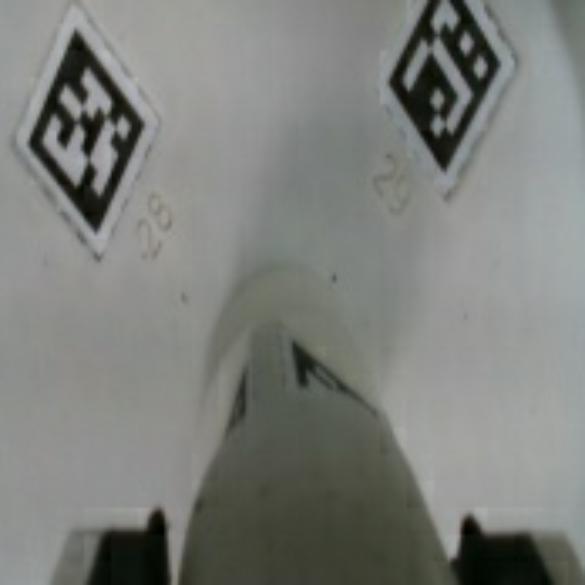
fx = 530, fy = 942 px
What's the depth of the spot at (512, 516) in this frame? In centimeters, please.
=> Around 15.4 cm
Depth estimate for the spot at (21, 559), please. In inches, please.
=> Around 5.6 in
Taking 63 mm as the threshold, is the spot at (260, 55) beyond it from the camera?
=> Yep
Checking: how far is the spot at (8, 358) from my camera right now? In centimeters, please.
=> Around 13.5 cm
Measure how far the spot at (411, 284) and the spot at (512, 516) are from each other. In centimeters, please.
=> Around 5.0 cm
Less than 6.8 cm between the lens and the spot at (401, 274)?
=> Nope
